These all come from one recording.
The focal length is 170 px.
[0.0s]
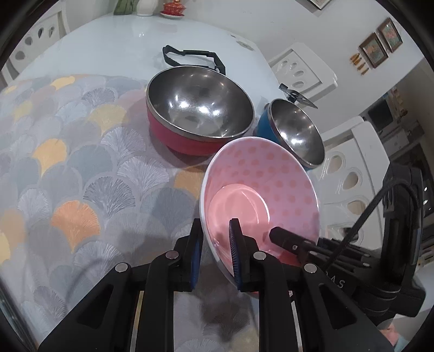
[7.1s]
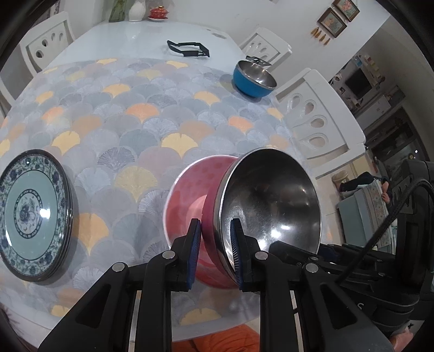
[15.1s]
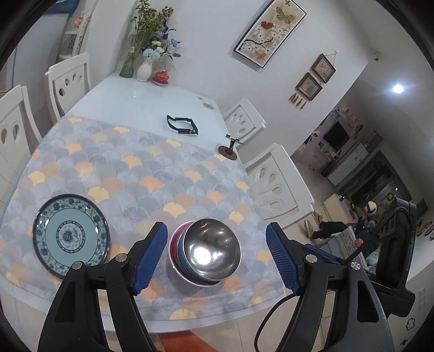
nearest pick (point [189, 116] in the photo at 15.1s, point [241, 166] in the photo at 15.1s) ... Point [241, 166] in the photo at 15.1s
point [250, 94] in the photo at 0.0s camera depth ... 335 mm
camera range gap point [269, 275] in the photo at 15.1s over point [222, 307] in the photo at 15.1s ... 104 mm
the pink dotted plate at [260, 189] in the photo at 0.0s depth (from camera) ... 200 mm
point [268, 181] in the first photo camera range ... 192 mm
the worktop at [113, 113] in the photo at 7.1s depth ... 226 mm
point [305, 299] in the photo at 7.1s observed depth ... 51 mm
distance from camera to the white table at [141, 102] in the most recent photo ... 661 mm
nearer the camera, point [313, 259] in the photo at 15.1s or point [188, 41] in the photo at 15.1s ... Point [313, 259] in the photo at 15.1s
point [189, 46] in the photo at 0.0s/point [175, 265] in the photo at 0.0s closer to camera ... Point [175, 265] in the photo at 0.0s
